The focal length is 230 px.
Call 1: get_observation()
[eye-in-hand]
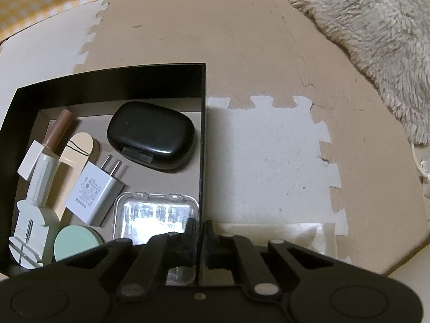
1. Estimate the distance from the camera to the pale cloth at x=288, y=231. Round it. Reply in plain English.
Its depth is about 18 centimetres.
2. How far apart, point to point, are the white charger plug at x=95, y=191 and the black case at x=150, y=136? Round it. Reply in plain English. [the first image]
Roughly 7 centimetres.
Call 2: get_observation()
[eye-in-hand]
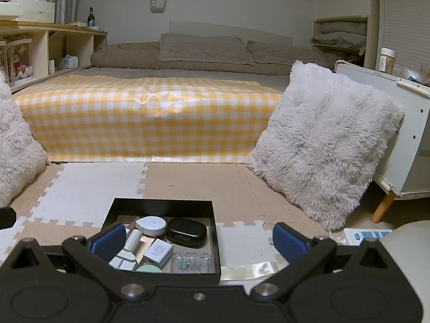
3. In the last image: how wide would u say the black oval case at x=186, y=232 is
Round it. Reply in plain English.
About 6 centimetres.
